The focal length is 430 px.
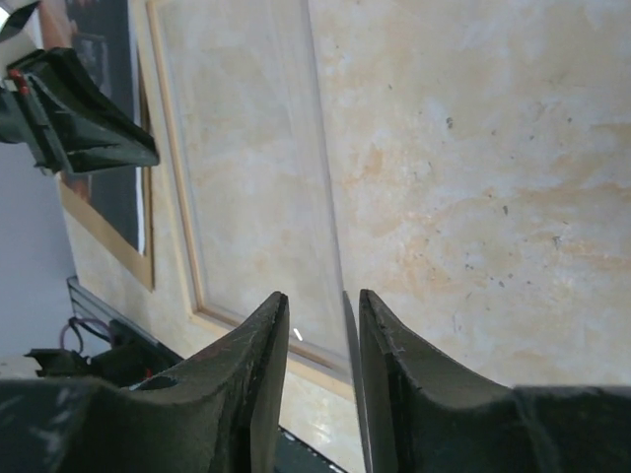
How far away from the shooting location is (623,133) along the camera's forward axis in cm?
17.7

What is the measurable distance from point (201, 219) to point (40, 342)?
617 mm

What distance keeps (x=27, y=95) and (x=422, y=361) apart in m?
0.418

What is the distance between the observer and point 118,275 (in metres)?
0.647

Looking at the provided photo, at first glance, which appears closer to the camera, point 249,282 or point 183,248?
point 249,282

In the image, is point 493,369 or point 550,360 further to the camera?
point 493,369

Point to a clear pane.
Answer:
(251, 148)

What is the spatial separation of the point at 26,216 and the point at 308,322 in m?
0.671

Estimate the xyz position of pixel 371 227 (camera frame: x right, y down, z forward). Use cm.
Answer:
(3.8, -0.6, 28.8)

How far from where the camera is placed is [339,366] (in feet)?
1.130

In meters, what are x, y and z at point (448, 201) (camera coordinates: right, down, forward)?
(0.077, -0.020, 0.244)

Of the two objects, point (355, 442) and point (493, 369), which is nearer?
point (493, 369)

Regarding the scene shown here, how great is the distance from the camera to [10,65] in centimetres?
36.3

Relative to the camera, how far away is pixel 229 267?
42.5cm

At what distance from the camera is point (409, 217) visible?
26.5 centimetres

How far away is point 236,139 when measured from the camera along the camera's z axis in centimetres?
36.8

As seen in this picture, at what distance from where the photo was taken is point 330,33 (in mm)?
273

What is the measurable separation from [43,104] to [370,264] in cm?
31.5
